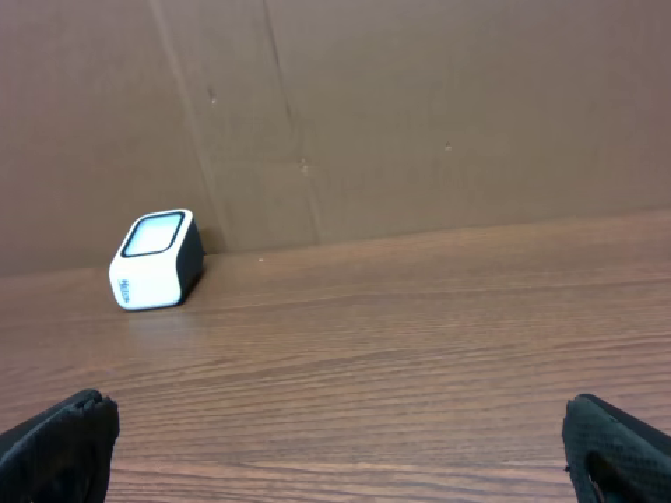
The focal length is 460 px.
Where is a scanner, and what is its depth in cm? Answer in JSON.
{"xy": [157, 259], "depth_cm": 55.4}
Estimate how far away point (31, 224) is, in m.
0.755
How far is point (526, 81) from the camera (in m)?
0.533
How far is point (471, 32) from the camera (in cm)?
52.0
